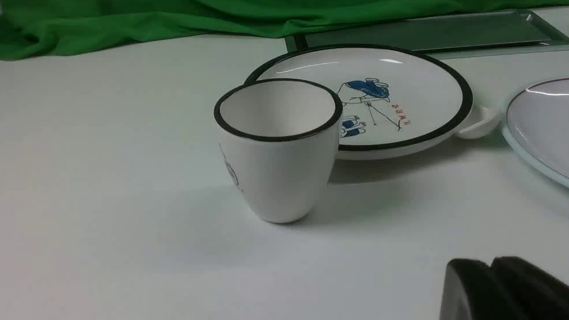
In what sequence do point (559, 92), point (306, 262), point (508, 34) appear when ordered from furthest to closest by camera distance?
1. point (508, 34)
2. point (559, 92)
3. point (306, 262)

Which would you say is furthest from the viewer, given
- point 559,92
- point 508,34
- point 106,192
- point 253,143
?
point 508,34

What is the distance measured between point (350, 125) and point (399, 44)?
182mm

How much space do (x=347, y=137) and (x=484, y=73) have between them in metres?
0.191

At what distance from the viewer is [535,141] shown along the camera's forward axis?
40.1 centimetres

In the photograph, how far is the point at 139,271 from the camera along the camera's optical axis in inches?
12.46

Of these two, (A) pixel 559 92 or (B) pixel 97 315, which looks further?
(A) pixel 559 92

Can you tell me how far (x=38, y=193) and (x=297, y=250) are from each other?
20.5 centimetres

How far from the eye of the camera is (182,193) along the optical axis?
1.247 ft

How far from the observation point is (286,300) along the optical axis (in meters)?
0.293

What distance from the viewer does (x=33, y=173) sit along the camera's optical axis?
16.15 inches

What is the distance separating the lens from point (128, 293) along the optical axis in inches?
11.89

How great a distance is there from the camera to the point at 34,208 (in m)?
0.373

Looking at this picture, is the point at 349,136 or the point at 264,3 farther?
the point at 264,3

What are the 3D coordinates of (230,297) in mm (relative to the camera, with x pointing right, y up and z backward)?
(-31, -79, -296)

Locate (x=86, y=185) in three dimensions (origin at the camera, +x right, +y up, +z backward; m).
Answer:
(-0.150, -0.019, -0.395)

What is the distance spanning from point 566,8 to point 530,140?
1.152ft

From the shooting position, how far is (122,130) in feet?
1.514

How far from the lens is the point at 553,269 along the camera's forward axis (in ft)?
1.001

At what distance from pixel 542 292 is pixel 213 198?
291 mm

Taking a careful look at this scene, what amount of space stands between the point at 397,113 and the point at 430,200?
0.357 feet

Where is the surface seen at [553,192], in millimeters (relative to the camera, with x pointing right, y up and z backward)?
(188, -23, -364)

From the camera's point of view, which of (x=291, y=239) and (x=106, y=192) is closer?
(x=291, y=239)
